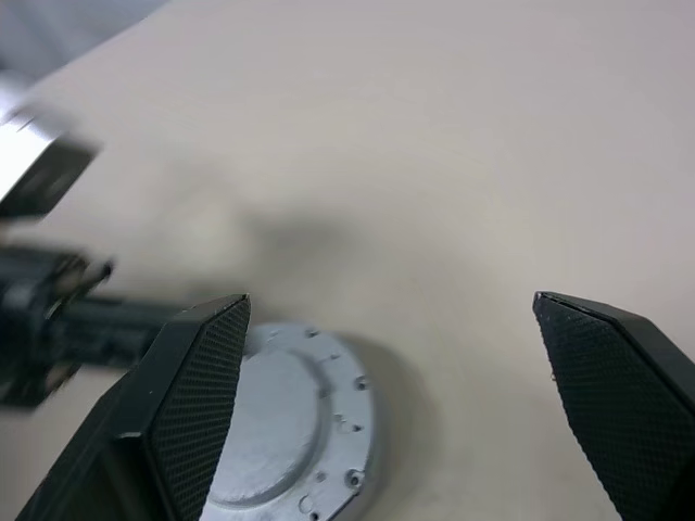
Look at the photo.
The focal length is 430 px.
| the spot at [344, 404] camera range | 161 mm |
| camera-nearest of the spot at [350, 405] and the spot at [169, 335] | the spot at [169, 335] |
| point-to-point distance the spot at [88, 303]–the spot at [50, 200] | 41 mm |
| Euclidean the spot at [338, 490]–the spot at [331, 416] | 25 mm |
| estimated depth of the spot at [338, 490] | 145 mm |
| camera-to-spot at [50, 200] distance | 160 mm |
